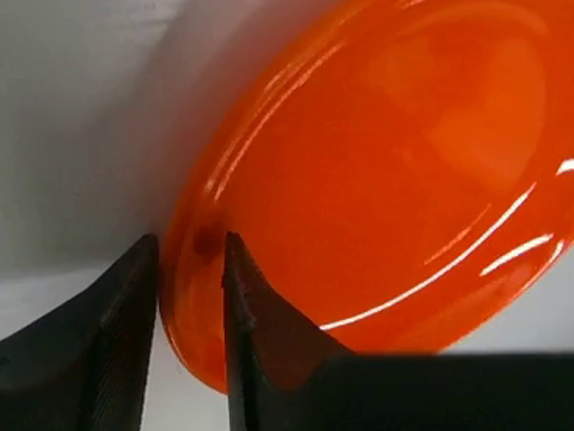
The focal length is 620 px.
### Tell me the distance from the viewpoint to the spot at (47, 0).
9.8 centimeters.

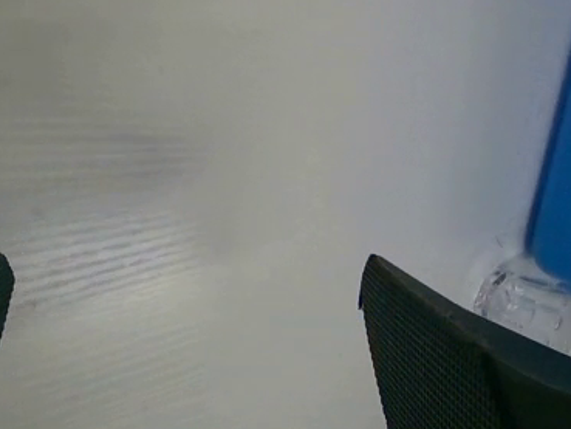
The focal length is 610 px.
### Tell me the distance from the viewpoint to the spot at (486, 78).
37.7 centimeters.

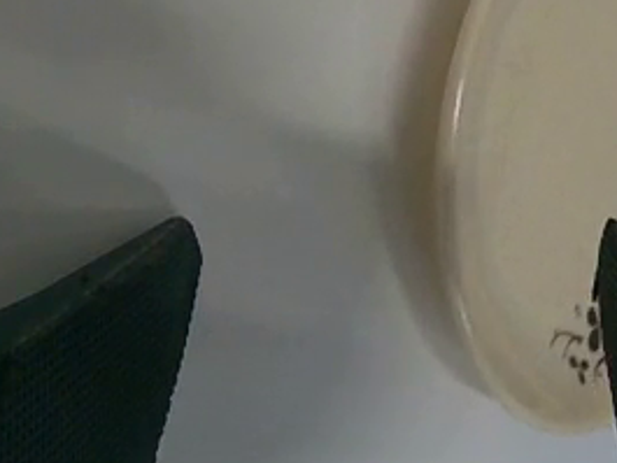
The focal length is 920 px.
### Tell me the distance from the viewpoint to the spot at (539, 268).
21.7 centimeters.

